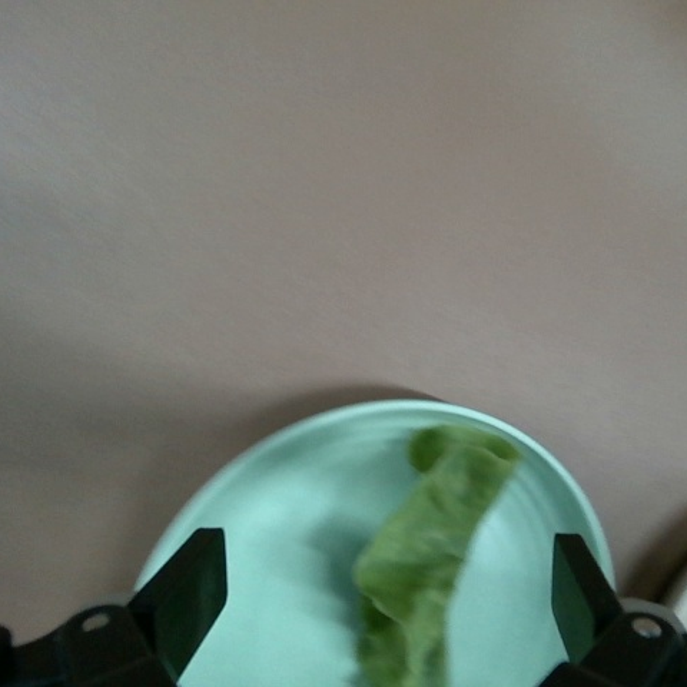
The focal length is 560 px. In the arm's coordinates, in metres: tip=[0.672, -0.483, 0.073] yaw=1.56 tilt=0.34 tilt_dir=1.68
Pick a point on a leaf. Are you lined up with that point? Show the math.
Leaf: at (428, 560)
Going straight down, the gripper lands at: (344, 492)
Error right in the picture ≈ 0.031 m
Error up in the picture ≈ -0.027 m
Picture right, in the arm's axes = (cos(yaw), sin(yaw)) = (cos(1.56), sin(1.56)) = (0.011, 1.000)
Picture up, in the arm's axes = (-sin(yaw), cos(yaw)) = (-1.000, 0.011)
Move = error right * picture right + error up * picture up = 0.031 * (0.011, 1.000) + (-0.027) * (-1.000, 0.011) = (0.027, 0.031) m
New position = tip + move = (0.672, -0.483) + (0.027, 0.031) = (0.699, -0.452) m
Distance to move = sqrt(0.027^2 + 0.031^2) = 0.041 m
Lined up (within 0.02 m)? 0.041 >= 0.02, so no
